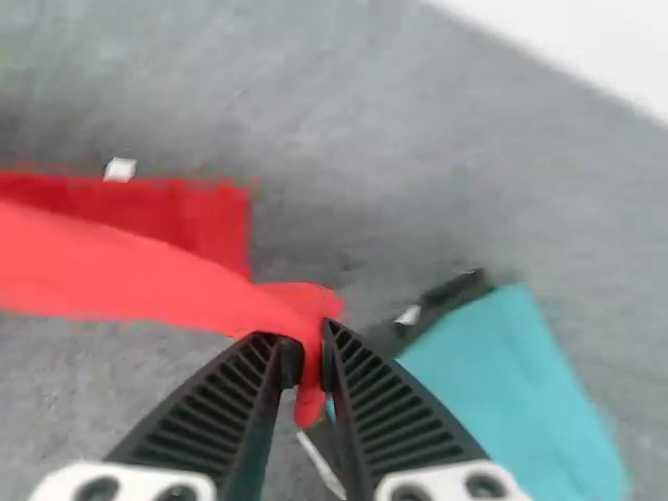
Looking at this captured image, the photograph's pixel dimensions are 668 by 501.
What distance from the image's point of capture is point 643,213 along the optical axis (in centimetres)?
43.7

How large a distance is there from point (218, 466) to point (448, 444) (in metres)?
0.04

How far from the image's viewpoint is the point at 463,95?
40.2cm

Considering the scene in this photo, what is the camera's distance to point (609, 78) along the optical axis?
445 millimetres

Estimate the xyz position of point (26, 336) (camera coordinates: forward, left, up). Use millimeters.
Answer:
(281, 190, -51)

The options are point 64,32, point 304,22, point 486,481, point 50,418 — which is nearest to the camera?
point 486,481

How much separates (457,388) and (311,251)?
0.446 ft

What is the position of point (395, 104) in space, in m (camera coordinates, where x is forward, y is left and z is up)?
(0.381, -0.041, 0.118)

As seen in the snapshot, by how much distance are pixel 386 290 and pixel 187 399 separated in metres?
0.27

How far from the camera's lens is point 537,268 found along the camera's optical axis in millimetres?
393

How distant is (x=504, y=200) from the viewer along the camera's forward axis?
39.6 cm

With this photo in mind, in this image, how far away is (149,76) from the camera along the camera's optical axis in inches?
12.94

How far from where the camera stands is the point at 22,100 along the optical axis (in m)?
0.30

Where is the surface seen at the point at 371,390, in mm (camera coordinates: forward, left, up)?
(101, -6, -30)

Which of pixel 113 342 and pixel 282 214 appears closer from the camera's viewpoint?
pixel 113 342

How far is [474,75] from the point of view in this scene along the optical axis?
0.41 meters

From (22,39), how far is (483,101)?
347mm

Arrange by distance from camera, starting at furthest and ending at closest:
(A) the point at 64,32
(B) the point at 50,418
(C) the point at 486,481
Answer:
(A) the point at 64,32, (B) the point at 50,418, (C) the point at 486,481

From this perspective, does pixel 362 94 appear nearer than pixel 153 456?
No

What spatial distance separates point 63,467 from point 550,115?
0.46m

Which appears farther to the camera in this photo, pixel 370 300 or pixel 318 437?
pixel 370 300

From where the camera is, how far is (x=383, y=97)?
0.38 m

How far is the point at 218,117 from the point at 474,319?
8.95 inches
